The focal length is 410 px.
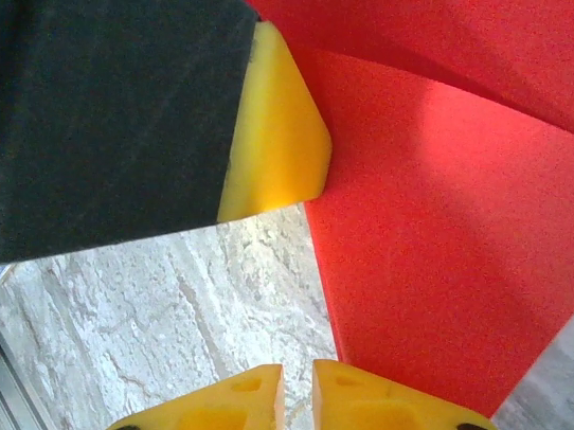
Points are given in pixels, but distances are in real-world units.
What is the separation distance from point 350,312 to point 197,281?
5.6 cm

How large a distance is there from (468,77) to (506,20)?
0.038 ft

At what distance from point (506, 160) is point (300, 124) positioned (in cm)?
4.1

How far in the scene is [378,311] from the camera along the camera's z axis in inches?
3.81

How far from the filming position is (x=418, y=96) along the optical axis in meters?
0.088

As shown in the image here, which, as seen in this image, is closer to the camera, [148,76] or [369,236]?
[148,76]

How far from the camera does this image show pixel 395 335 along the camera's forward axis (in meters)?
0.095

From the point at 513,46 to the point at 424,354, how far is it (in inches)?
2.58

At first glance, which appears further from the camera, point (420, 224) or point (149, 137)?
point (420, 224)

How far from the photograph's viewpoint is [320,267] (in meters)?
0.106

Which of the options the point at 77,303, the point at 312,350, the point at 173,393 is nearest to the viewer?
the point at 312,350

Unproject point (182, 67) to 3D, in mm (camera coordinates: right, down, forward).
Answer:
(-16, -22, 64)

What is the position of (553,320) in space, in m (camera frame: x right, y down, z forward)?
(0.050, 0.020, 0.076)

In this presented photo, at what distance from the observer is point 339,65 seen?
0.098m

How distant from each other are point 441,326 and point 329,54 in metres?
0.068

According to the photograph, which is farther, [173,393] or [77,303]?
[77,303]

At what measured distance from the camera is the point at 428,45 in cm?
8.6

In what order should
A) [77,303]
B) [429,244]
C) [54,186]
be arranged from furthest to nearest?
1. [77,303]
2. [429,244]
3. [54,186]

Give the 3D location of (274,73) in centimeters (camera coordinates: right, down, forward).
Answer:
(-0.2, -2.4, 7.1)

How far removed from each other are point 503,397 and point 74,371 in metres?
0.183

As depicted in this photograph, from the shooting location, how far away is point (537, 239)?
0.251 ft

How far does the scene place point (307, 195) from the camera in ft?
0.303

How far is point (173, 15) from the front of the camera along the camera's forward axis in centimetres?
6.3
